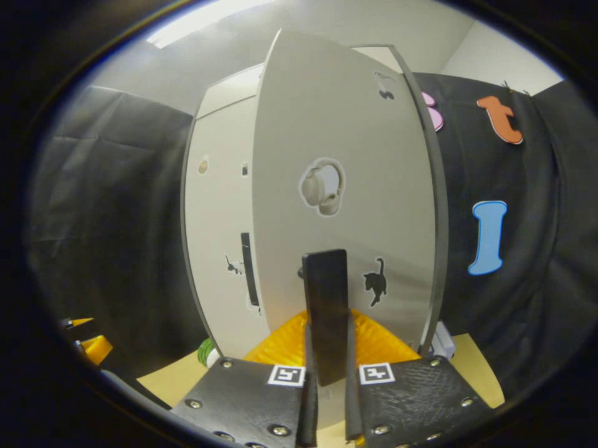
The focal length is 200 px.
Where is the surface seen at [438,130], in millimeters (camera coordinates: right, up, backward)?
(471, 385, -503)

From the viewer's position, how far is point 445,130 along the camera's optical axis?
0.489 metres

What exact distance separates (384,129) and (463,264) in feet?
2.118

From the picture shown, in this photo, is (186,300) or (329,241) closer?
(329,241)

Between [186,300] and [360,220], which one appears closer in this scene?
[360,220]

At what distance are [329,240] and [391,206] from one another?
0.240ft

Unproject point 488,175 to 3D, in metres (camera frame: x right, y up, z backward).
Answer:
(0.632, 0.202, -0.428)

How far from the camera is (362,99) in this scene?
172 millimetres

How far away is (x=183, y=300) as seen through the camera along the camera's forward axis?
835 millimetres

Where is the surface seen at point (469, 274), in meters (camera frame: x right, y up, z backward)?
(0.601, -0.207, -0.496)

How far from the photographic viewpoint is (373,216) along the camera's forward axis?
173 mm

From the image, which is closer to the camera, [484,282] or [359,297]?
[359,297]

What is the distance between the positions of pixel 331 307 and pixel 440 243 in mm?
155

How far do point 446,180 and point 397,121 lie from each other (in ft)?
1.649

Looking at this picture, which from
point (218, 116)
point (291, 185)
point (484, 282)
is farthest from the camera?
point (484, 282)

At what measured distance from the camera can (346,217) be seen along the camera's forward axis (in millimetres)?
169

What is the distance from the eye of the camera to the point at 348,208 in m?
0.169

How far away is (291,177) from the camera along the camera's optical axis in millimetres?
160

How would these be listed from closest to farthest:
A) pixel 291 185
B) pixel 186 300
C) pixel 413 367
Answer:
pixel 413 367 → pixel 291 185 → pixel 186 300

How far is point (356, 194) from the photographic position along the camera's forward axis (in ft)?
0.559

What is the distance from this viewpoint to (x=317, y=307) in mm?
125

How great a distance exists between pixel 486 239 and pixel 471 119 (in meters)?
0.514

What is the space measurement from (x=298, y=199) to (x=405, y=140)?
0.146 m
